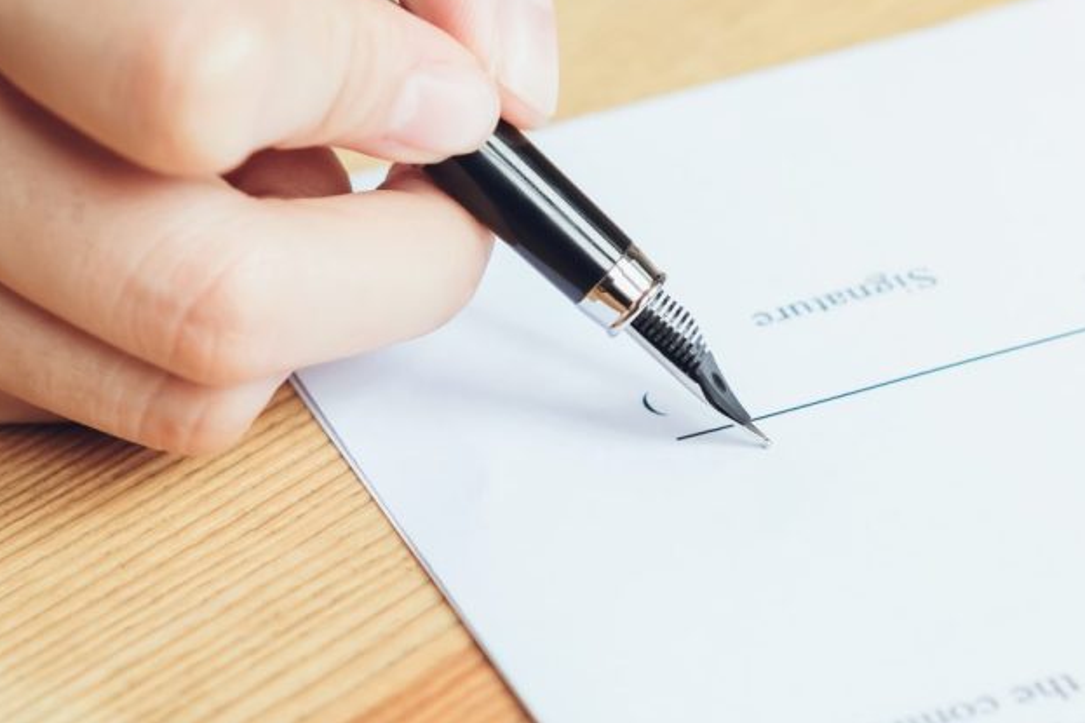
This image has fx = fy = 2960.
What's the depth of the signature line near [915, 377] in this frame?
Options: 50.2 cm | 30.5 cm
30.5 cm
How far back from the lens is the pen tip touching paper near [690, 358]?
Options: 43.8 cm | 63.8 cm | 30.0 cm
30.0 cm
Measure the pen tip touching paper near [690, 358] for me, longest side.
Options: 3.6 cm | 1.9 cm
1.9 cm
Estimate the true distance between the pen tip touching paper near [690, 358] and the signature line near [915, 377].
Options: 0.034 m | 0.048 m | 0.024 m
0.024 m
